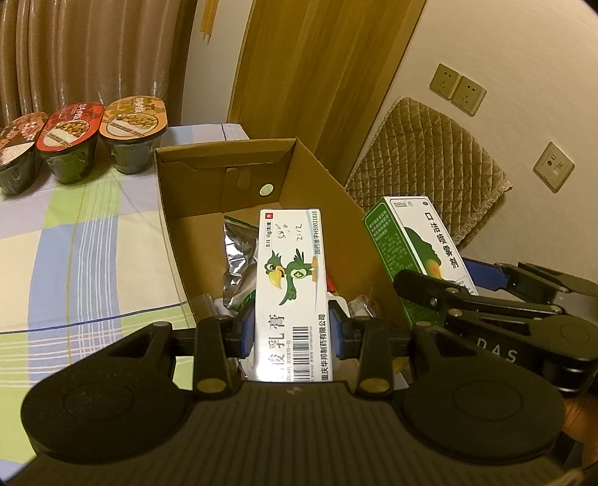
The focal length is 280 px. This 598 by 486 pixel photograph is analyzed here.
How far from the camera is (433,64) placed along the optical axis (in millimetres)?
619

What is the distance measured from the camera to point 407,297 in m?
0.165

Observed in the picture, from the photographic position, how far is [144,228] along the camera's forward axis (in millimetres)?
379

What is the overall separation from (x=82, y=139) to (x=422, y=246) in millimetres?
498

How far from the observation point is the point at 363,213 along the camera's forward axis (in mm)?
315

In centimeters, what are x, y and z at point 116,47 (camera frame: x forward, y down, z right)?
(88.1, -89.7, -83.4)

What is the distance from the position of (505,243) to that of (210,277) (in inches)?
26.98

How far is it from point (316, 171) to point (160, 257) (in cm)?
24.6

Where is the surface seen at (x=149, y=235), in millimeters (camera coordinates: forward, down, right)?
(373, -4, -212)

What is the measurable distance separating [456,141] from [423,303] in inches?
24.29

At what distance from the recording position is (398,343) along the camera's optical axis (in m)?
0.091

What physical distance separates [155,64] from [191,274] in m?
1.266

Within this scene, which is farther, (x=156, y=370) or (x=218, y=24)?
(x=218, y=24)

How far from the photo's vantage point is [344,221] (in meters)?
0.349

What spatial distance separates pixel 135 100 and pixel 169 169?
0.962ft

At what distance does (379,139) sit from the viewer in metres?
0.785

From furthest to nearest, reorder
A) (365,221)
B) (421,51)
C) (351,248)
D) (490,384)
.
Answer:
1. (421,51)
2. (351,248)
3. (365,221)
4. (490,384)

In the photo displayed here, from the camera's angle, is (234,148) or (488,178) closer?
(234,148)

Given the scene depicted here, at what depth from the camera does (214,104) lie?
0.744 m

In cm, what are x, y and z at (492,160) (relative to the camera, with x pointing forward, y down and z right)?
(51.9, -18.3, 47.0)

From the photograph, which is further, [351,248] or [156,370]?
[351,248]

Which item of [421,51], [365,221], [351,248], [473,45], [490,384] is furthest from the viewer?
[421,51]

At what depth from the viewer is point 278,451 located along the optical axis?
4.1 centimetres
